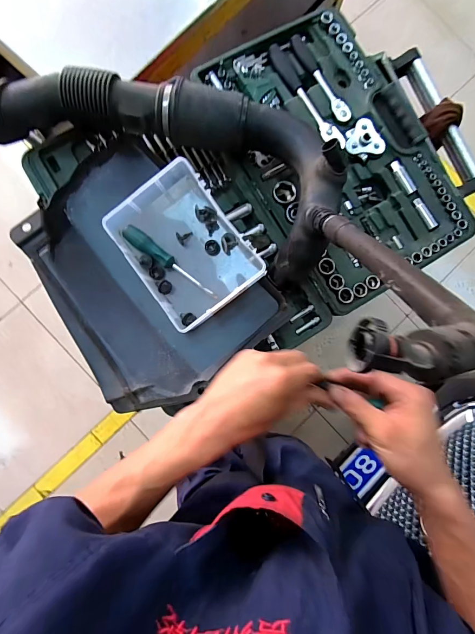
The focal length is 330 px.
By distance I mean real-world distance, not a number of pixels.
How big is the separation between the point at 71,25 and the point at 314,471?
84.1 centimetres

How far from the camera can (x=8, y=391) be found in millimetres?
1276

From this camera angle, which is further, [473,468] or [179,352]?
[473,468]

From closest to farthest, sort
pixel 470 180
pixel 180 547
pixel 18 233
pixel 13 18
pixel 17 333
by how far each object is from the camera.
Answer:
1. pixel 180 547
2. pixel 18 233
3. pixel 13 18
4. pixel 470 180
5. pixel 17 333

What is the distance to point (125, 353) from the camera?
0.51m

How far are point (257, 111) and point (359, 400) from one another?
0.46 m

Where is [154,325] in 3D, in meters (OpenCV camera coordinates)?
(-0.138, 0.014, 0.545)

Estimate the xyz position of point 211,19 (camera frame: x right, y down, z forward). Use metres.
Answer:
(-0.050, -0.568, 0.631)

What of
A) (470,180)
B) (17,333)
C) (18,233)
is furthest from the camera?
(17,333)

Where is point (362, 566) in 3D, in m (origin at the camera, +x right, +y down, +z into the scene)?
(0.093, 0.186, 0.242)

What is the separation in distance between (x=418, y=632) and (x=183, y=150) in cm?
67.8

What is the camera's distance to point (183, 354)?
0.54 m

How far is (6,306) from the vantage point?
51.03 inches

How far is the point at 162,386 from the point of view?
1.626ft

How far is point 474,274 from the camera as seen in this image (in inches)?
63.75

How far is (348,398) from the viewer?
1.092ft

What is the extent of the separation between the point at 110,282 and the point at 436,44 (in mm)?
1997

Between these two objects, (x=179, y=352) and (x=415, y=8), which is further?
(x=415, y=8)

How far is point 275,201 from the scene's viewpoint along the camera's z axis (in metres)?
0.59

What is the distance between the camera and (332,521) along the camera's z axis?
268mm

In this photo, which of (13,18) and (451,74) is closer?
(13,18)

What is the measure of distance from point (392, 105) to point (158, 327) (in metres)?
0.60

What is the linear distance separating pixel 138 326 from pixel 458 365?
1.537 ft
